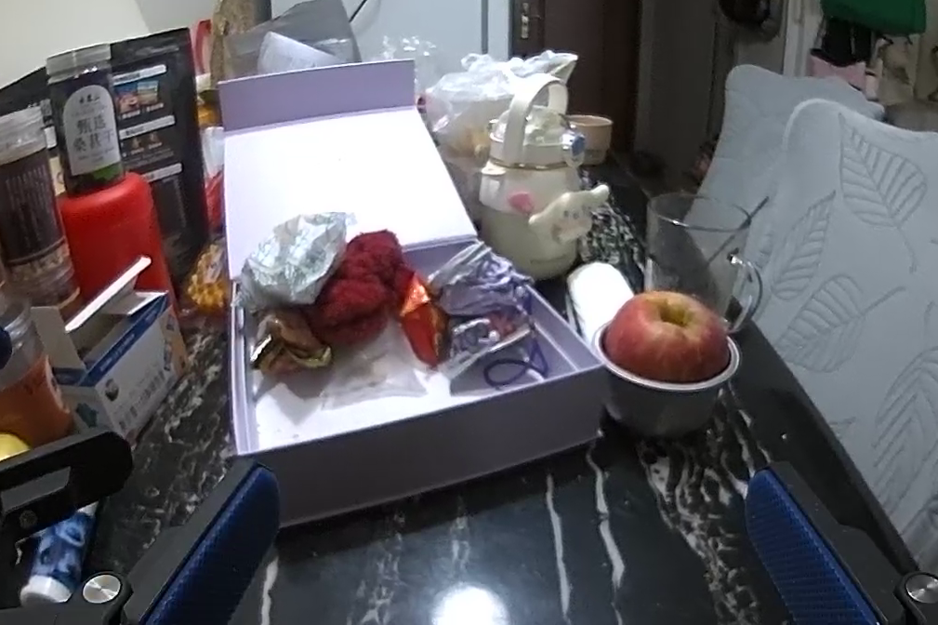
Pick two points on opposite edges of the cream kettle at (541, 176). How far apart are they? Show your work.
True size: about 11.7 cm
Endpoints: (489, 149), (600, 207)
Size in the image = sqrt((600 - 489)^2 + (207 - 149)^2) = 125 px
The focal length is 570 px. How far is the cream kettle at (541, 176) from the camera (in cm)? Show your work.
Distance = focal length * true size / size in the image = 570 * 11.7 / 125 = 53.4 cm
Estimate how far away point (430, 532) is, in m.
0.29
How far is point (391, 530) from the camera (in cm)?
29.5
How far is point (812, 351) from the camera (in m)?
0.52
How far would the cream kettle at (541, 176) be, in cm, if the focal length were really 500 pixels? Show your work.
Distance = focal length * true size / size in the image = 500 * 11.7 / 125 = 46.8 cm
